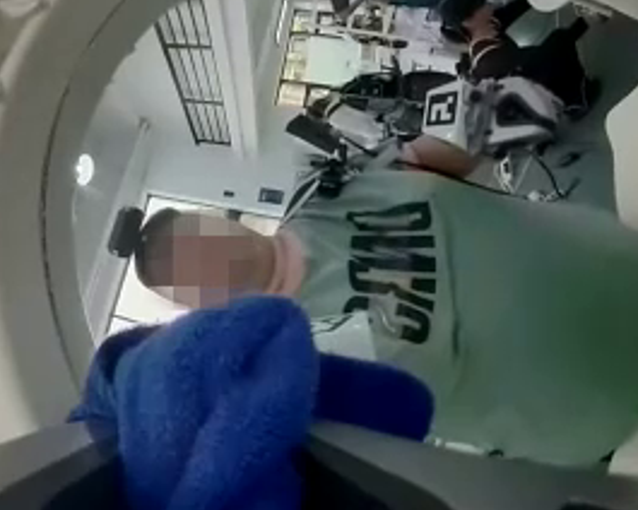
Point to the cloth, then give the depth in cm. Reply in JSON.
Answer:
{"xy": [220, 494], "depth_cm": 7.0}

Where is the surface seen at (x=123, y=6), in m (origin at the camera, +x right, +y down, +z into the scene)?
(-0.095, -0.134, 0.148)

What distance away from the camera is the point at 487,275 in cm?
55.6

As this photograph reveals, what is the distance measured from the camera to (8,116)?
94 mm

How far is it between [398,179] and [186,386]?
2.025ft

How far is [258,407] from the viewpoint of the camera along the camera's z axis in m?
0.081

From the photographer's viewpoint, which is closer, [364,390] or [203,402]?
[203,402]

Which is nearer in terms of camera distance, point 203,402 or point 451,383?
point 203,402

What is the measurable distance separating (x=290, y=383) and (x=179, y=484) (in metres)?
0.035

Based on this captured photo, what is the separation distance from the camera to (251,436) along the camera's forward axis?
7.7 centimetres

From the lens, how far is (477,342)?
1.757 ft

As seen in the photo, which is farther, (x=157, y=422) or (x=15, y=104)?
(x=15, y=104)

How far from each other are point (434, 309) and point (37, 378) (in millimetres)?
533

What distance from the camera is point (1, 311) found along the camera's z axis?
0.249ft

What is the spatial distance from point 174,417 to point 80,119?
147 millimetres

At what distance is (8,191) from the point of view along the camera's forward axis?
90mm

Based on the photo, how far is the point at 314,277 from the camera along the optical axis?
62.4 cm

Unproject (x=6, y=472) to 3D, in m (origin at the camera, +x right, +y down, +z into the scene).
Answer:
(-0.061, 0.048, 0.051)
